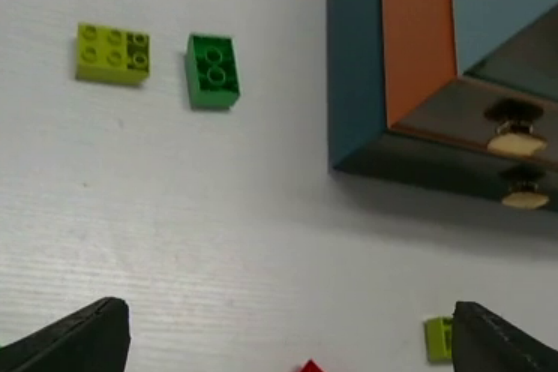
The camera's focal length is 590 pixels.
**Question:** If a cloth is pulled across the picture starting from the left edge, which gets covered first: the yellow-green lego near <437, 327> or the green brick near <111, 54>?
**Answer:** The green brick

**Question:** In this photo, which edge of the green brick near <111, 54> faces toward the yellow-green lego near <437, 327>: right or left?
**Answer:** Right

